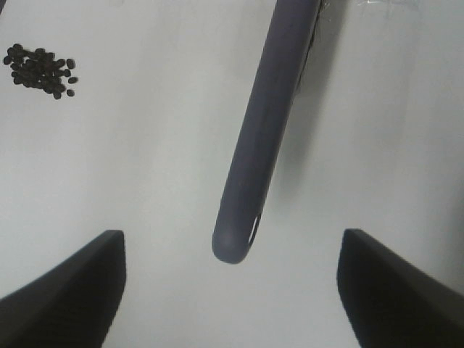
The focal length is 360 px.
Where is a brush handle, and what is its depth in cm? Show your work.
Pixel: (265, 138)
Edge pixels: (243, 122), (282, 133)
Size in pixels = √((282 - 243)² + (133 - 122)²) = 41 px
Real size ≈ 2.7 cm
Distance from the camera = focal length × real size / size in pixels = 360 × 2.7 / 41 = 23.7 cm
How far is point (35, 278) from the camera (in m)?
0.38
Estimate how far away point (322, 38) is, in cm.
34.3
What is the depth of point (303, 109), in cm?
34.7
